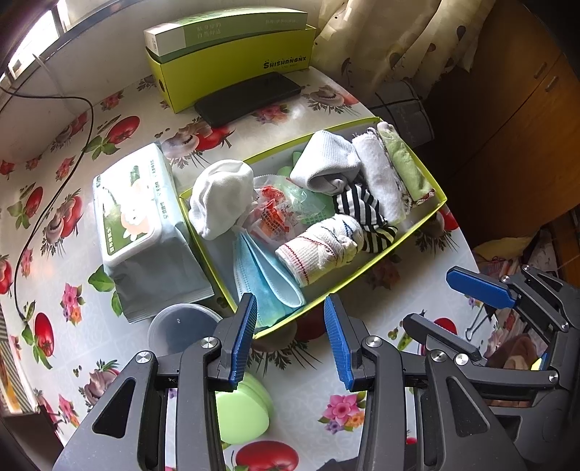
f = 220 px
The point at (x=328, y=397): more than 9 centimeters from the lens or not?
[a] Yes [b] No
a
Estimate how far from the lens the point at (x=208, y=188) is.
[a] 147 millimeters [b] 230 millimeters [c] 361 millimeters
a
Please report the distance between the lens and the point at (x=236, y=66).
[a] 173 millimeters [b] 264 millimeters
b
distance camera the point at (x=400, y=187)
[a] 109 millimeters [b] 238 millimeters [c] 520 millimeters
b
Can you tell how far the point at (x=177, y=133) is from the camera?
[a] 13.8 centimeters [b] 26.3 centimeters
b
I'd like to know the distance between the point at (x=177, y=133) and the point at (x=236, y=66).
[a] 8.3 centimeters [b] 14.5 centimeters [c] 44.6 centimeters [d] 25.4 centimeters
b
